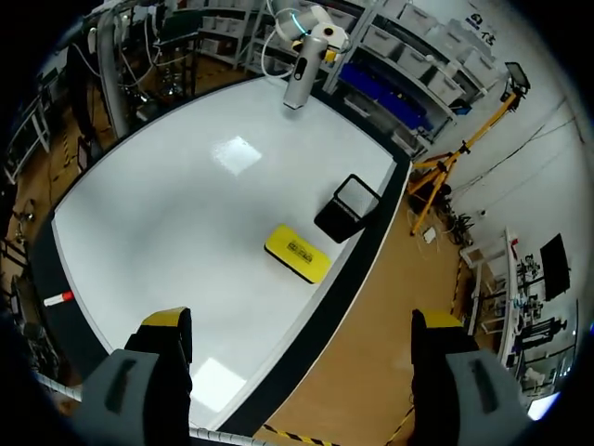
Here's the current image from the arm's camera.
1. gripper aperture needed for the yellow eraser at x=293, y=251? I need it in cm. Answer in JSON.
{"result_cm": 5.3}
